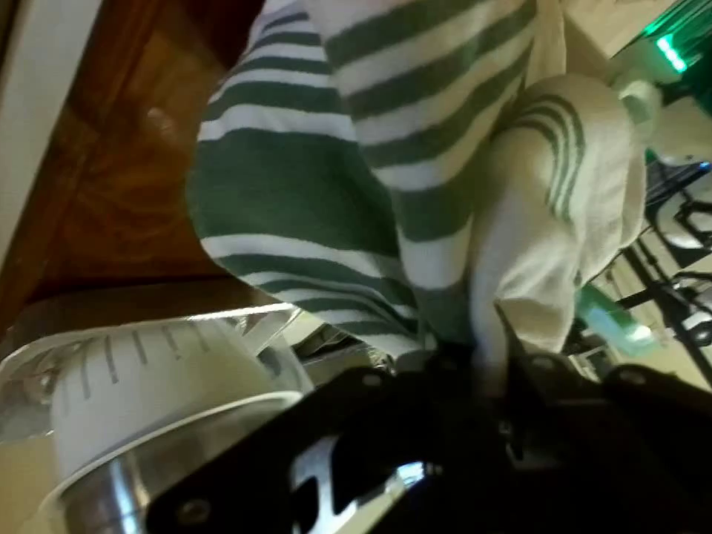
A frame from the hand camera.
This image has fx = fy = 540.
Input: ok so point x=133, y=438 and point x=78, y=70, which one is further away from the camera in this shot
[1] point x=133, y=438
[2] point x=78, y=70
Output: 1
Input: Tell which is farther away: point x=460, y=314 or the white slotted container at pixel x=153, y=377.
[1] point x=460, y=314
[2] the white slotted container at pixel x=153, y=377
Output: 2
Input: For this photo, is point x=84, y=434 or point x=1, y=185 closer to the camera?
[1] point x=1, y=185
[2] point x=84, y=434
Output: 2
